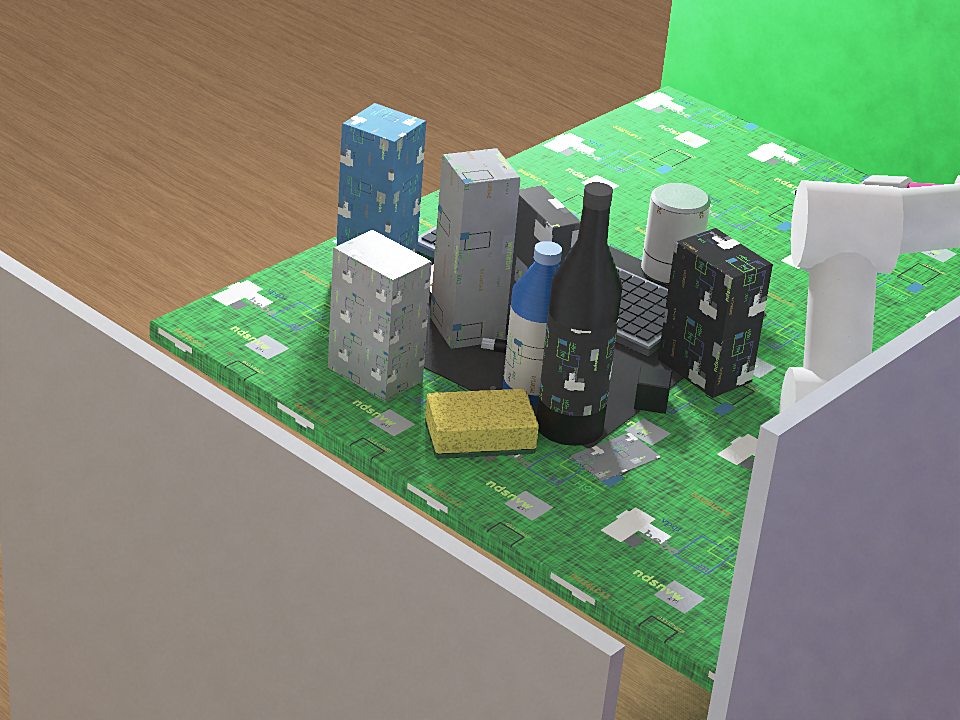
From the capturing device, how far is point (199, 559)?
219.4 cm

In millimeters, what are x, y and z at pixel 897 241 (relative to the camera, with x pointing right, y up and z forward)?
(431, 122, 2201)

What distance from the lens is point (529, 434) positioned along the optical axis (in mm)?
2311

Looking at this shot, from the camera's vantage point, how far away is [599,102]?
15.580 ft

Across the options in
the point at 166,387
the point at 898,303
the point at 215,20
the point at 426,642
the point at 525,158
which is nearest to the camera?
the point at 426,642

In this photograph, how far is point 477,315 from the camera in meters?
2.474

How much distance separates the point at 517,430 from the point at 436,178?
7.030 feet

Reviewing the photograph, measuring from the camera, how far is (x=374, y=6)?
5087 mm

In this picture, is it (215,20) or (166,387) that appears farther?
(215,20)

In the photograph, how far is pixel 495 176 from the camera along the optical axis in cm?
238.7

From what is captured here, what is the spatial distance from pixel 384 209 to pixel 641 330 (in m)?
0.337

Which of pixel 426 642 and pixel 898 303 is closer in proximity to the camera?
pixel 426 642

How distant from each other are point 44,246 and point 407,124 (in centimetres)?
170.7

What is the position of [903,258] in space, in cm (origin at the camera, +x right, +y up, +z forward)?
(54.7, 13.1, 275.2)

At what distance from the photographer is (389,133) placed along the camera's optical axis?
8.183 ft

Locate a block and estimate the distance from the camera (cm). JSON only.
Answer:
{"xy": [653, 389], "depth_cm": 239.4}

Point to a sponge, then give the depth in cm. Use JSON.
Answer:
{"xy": [481, 423], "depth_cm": 230.2}

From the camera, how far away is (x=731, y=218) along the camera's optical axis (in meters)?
2.806

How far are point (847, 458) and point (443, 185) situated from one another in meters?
0.647
